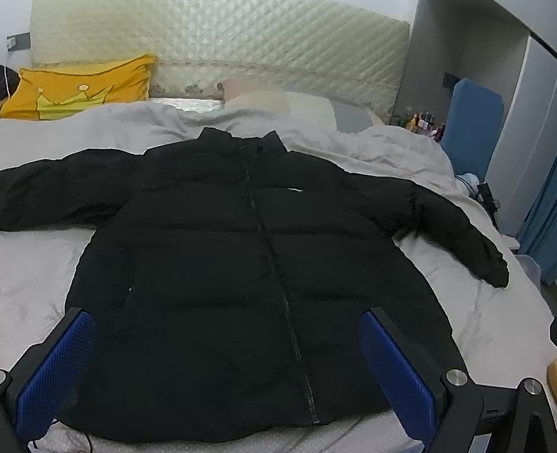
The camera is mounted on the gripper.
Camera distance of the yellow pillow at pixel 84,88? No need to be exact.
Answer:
Maybe 39 inches.
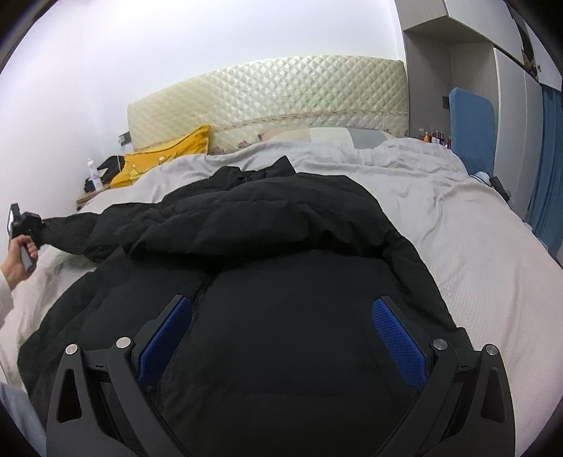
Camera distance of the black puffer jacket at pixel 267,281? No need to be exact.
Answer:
Maybe 10 inches.
